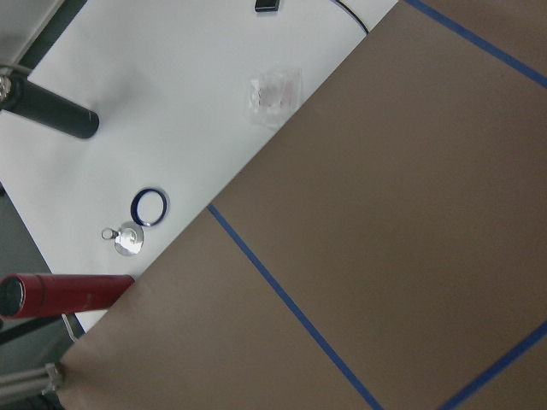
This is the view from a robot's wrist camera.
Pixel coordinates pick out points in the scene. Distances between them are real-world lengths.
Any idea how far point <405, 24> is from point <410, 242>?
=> 26 cm.
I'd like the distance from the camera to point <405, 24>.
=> 48 cm.
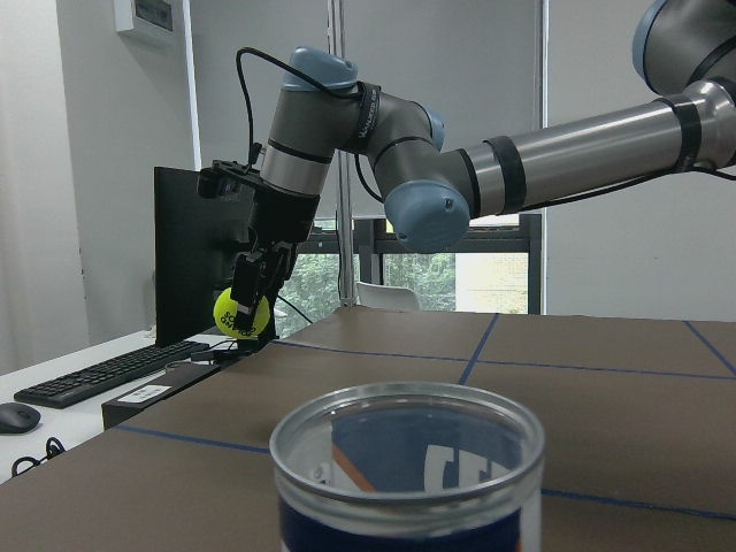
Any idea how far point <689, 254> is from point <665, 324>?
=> 121 cm.
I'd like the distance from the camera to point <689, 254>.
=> 212 cm.
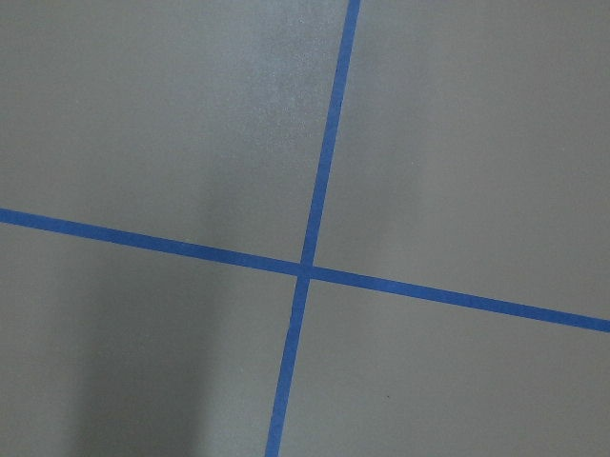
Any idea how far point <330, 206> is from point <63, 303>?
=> 21 cm.
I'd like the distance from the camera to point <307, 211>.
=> 35 cm.
